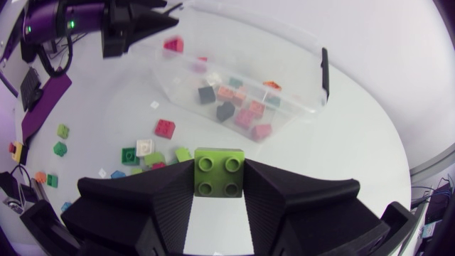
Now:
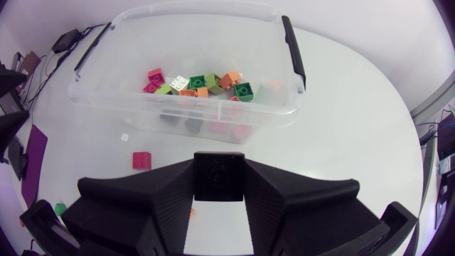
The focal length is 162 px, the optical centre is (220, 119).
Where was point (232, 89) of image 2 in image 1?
hidden
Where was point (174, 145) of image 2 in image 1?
[199, 126]
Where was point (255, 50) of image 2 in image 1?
[292, 70]
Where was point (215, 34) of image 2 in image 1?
[265, 46]
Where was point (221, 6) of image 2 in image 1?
[277, 25]
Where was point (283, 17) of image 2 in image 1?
[323, 49]
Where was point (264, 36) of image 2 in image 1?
[303, 60]
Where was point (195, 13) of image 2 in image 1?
[254, 23]
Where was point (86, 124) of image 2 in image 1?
[118, 82]
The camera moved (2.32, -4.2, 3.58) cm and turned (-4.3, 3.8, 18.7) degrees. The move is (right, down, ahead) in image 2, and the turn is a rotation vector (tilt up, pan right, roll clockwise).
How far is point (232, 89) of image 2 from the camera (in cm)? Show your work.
In image 1: hidden, so can't triangulate
Depth ≈ 32.6 cm
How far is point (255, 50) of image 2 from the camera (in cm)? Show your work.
In image 1: (292, 70)
Lens distortion: too large to triangulate
Depth ≈ 26.0 cm
